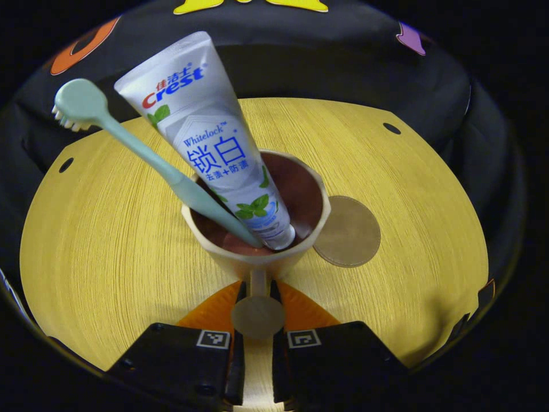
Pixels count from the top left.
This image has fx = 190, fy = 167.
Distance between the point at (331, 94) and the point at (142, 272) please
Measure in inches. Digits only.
25.7

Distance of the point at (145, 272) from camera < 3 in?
no

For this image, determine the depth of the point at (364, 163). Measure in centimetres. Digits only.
28.6

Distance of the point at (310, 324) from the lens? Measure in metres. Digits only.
0.074

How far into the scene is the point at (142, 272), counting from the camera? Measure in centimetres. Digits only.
15.8

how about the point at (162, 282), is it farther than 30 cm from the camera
no

